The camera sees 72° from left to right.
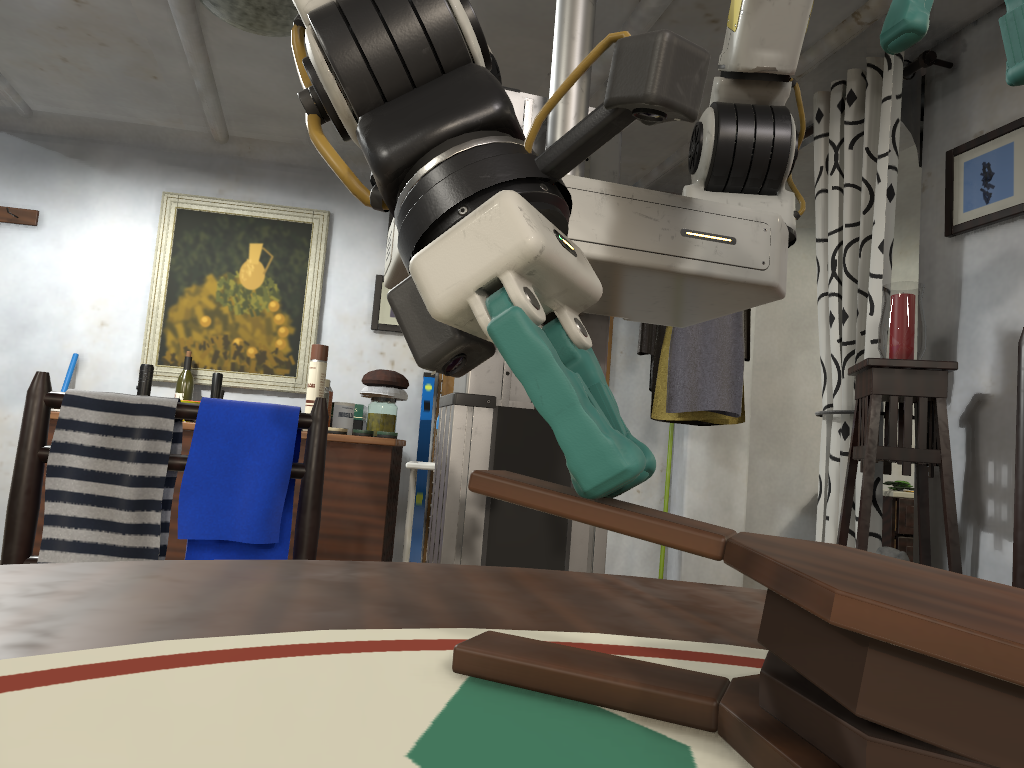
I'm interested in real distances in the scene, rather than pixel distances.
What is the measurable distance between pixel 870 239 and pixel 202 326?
9.138ft

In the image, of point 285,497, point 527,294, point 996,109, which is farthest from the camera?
point 996,109

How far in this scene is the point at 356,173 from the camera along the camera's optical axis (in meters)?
3.483

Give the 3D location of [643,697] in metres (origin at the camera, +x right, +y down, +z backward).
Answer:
(0.040, 0.096, -0.217)

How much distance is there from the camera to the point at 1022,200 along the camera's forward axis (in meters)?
1.857

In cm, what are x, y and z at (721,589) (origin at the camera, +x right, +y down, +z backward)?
(13.5, 13.3, -45.9)

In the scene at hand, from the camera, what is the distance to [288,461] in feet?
3.649

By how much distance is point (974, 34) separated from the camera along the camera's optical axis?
82.05 inches

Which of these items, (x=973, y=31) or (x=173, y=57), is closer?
(x=973, y=31)

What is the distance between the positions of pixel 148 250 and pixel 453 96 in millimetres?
3528

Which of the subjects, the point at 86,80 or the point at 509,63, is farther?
the point at 86,80

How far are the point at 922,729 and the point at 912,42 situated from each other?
0.360m

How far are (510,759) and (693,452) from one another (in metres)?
3.407

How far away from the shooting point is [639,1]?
2119mm

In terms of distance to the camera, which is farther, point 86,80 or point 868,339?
point 86,80

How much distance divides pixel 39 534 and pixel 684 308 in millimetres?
2566

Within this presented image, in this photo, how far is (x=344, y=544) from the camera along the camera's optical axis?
2592 mm

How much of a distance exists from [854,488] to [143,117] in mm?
3246

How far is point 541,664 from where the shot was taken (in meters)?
0.233

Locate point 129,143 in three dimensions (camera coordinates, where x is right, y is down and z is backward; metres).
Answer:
(-1.805, -1.135, -3.351)

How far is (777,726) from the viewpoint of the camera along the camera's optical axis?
0.628 feet

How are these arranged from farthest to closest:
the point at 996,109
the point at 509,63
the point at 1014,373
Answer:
the point at 509,63, the point at 996,109, the point at 1014,373

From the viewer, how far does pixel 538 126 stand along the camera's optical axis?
0.860ft
